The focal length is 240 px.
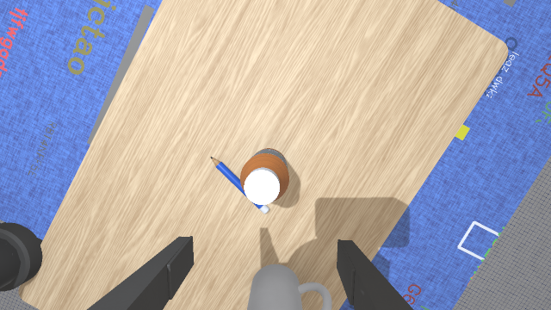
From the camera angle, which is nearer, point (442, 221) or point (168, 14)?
point (168, 14)

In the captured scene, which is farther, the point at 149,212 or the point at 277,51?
the point at 149,212

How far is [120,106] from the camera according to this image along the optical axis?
0.317 meters

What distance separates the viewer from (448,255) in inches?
13.01

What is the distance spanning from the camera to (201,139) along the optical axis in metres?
0.320

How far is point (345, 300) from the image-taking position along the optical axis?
1.116 feet

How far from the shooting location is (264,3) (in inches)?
11.85

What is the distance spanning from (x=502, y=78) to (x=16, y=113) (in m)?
0.634

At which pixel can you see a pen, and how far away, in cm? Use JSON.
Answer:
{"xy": [235, 182], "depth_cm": 31.4}

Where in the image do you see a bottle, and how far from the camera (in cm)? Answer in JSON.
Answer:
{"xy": [263, 178], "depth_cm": 20.2}

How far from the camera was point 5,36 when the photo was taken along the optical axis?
1.026ft

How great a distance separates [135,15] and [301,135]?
0.261 metres

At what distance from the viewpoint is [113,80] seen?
1.036 ft

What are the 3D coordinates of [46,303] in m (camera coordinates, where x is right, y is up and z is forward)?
(-0.331, -0.214, 0.348)

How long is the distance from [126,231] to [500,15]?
56.0 centimetres

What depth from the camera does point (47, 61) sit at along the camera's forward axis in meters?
0.315

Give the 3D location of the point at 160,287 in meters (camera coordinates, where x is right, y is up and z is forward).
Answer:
(-0.049, -0.057, 0.104)

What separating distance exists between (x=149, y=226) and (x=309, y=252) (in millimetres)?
224
